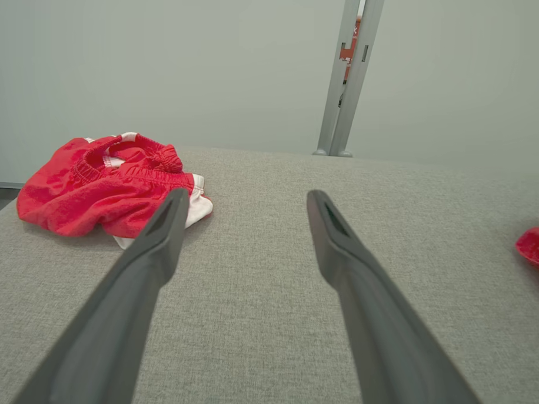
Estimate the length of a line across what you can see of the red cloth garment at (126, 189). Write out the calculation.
True size ≈ 18.9 cm
Endpoints: (17, 201), (203, 182)
Size in pixels = √((203 - 17)² + (201 - 182)²) = 187 px
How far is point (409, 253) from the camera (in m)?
0.257
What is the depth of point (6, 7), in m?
0.610
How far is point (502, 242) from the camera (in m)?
0.273
